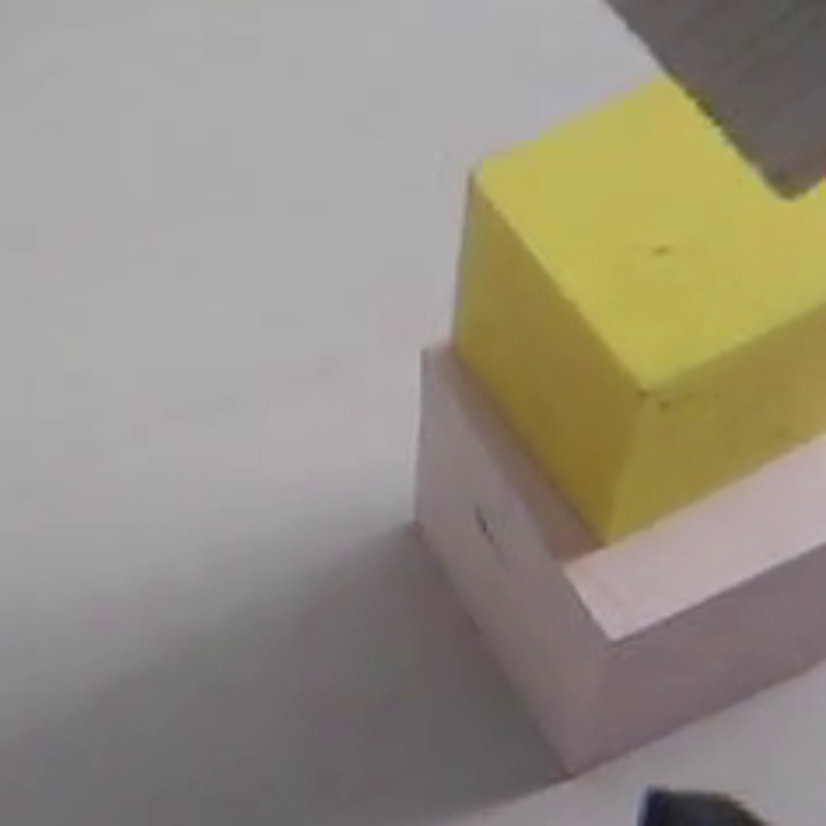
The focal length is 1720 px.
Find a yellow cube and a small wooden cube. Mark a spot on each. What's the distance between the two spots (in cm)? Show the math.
Yellow cube: pixel (666, 323), depth: about 31.6 cm
Small wooden cube: pixel (628, 638), depth: about 35.3 cm
Difference across the image: about 6.2 cm
Depth difference = 35.3 - 31.6 = 3.7 cm
Distance = sqrt(difference across the image^2 + depth difference^2) = sqrt(6.2^2 + 3.7^2) = 7.2 cm
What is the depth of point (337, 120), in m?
0.533
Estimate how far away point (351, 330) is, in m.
0.490
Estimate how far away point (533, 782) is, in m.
0.416
